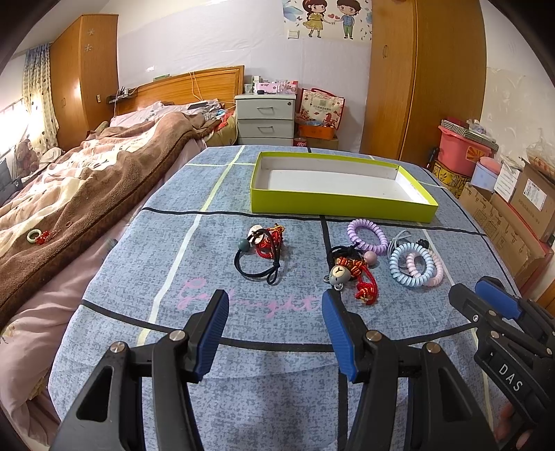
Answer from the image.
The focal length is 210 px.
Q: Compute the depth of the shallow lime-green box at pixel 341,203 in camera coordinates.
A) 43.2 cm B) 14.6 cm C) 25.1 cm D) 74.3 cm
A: C
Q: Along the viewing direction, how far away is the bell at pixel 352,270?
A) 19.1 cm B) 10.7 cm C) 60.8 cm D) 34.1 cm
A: A
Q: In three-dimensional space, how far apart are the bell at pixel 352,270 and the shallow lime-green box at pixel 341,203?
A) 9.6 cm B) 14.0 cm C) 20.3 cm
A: A
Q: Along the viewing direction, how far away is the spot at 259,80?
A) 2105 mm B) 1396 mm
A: B
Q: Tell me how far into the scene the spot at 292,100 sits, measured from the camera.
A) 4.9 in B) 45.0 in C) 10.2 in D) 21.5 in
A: B
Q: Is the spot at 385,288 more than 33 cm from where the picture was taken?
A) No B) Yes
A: A
